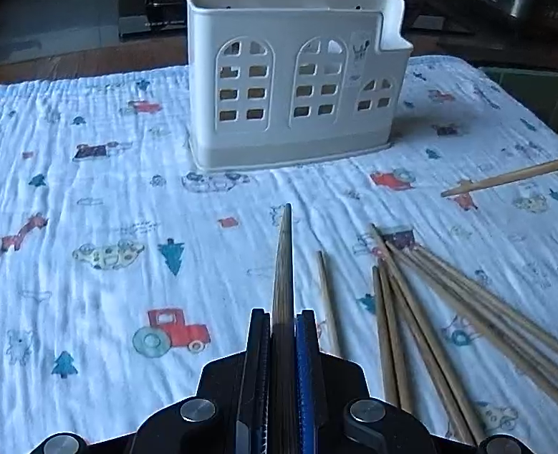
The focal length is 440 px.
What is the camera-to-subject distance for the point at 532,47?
90.6 centimetres

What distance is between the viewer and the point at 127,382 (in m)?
0.23

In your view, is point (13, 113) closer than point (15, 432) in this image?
No

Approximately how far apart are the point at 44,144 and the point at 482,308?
414 mm

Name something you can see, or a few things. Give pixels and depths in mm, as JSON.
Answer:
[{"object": "desk", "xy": [6, 307], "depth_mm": 252}]

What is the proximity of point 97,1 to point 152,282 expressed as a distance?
786 millimetres

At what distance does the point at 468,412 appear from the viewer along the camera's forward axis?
0.23 meters

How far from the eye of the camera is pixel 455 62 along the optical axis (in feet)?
2.11

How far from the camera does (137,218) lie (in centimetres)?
32.7

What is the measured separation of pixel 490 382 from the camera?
0.804 feet

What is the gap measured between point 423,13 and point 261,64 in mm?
794

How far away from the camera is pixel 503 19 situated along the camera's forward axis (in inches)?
36.55

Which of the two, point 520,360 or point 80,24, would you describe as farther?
point 80,24

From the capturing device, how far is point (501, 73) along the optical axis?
0.84 meters

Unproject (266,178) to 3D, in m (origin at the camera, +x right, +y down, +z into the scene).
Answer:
(-0.010, -0.041, 0.377)

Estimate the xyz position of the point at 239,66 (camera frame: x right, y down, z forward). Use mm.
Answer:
(-30, -121, 318)

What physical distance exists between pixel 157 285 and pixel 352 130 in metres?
0.23

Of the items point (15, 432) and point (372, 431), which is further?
point (15, 432)
